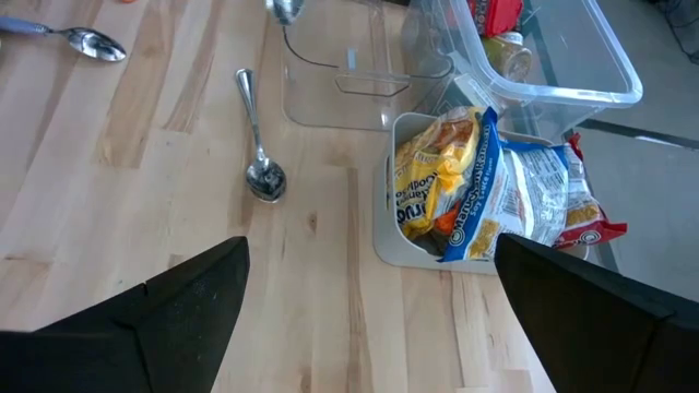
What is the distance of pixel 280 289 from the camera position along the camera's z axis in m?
0.326

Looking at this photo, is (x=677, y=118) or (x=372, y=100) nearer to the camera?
(x=372, y=100)

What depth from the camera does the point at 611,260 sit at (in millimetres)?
1581

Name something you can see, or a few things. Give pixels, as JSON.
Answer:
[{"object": "empty clear container", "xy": [340, 81]}]

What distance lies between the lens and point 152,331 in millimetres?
61

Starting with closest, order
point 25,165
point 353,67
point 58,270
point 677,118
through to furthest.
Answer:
point 58,270 < point 25,165 < point 353,67 < point 677,118

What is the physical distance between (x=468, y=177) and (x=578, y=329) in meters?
0.232

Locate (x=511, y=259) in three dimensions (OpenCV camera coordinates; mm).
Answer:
(46, 18, 99)

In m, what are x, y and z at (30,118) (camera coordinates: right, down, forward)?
(-0.300, -0.072, 0.333)

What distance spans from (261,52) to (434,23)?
22.0 cm

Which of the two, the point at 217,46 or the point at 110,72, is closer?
the point at 110,72

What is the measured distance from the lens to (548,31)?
451 millimetres

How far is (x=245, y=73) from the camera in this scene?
0.414 m

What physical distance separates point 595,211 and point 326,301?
0.846ft

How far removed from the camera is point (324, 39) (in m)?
0.473

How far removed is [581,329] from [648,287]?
0.015 metres

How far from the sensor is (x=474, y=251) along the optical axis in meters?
0.300

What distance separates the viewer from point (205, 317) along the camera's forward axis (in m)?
0.079
